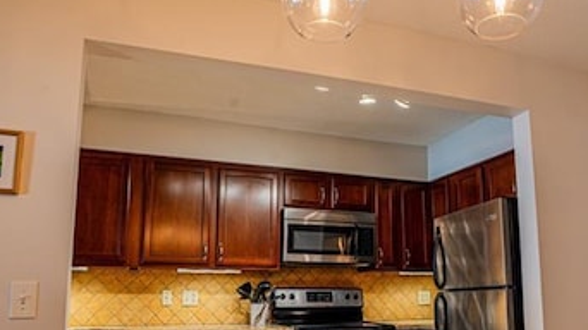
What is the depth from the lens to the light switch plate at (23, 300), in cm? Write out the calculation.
Edges: (23, 280), (23, 319)
Real size across the line of sight ≈ 14.1 cm
Apparent size = 319 - 280 = 39 px
Focal length ≈ 510 px
Distance = focal length × real size / apparent size = 510 × 14.1 / 39 = 184.4 cm
